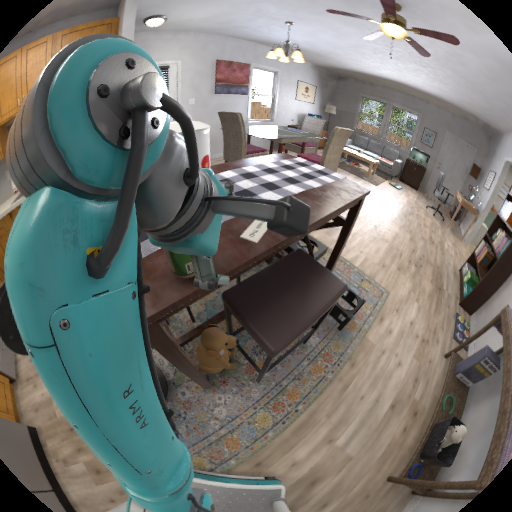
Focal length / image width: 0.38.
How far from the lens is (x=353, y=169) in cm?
421.7

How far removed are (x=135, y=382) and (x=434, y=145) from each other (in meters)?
6.74

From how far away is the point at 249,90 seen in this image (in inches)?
123.76

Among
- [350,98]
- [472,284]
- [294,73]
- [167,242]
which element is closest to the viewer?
[167,242]

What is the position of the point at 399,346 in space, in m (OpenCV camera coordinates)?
(1.130, 0.713, 1.145)

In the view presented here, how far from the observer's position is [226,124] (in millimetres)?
2349

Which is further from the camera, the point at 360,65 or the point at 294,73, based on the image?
the point at 294,73

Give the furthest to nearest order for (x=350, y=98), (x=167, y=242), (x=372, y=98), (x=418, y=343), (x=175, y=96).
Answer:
(x=350, y=98)
(x=372, y=98)
(x=175, y=96)
(x=418, y=343)
(x=167, y=242)

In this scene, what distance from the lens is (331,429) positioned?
77.1 cm

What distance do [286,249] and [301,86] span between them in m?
5.10

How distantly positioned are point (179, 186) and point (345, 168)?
5080 millimetres

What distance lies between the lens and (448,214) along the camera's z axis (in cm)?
341.9

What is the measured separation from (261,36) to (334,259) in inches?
165.51

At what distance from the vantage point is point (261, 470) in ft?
1.96

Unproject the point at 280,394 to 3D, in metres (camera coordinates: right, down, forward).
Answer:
(0.143, 0.807, 0.944)

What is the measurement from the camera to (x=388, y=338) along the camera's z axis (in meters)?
1.20

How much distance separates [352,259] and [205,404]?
1.77 metres

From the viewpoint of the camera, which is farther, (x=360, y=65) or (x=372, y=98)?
(x=372, y=98)

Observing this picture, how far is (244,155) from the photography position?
252.5 centimetres

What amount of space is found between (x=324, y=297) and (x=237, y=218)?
43.5 cm

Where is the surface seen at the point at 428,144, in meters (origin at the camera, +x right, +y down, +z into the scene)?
(4.858, -3.140, 3.362)

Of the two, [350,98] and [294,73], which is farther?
[350,98]

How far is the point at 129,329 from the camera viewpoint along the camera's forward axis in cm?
7.3
